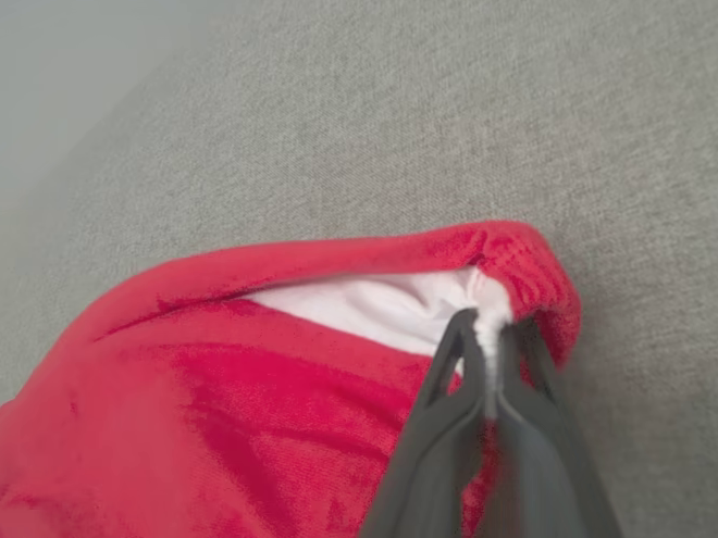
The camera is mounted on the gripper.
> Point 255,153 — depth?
23.1 cm.
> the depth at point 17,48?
74.0 cm.
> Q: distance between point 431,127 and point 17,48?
76.4 cm.
